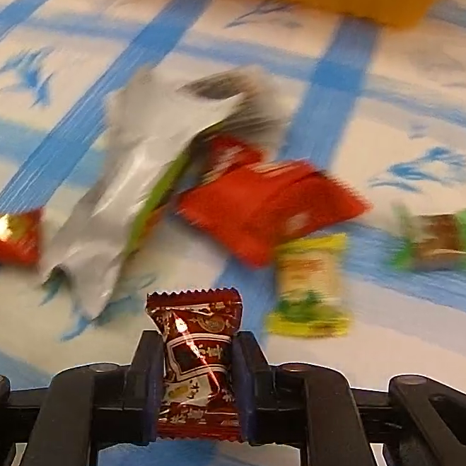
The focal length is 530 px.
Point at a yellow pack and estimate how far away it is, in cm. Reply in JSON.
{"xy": [310, 286], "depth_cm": 19.5}
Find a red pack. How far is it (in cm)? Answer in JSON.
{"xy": [261, 202], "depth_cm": 20.1}
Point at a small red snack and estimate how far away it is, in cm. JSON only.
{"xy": [4, 235], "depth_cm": 21.5}
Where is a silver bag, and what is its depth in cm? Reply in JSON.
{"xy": [126, 181], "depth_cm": 21.5}
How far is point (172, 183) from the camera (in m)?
0.218
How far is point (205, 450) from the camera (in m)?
0.172
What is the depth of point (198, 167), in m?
0.227
